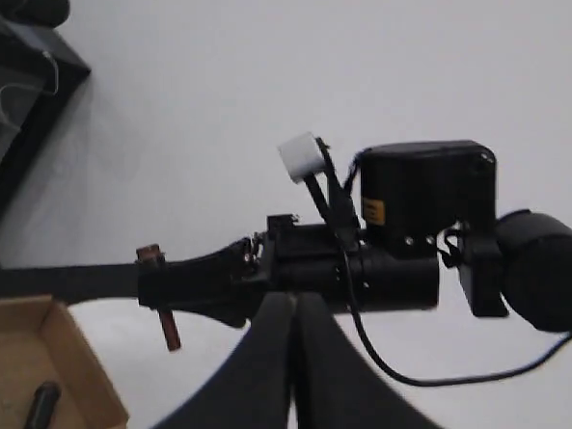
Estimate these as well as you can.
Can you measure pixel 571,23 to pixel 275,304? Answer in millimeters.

640 mm.

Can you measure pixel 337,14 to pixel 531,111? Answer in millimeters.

332 mm.

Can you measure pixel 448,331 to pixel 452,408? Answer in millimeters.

110 mm.

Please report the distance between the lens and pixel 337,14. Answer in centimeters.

75.5 cm.

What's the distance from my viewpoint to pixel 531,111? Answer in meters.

0.609 m.

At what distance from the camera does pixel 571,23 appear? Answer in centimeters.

58.0 cm.

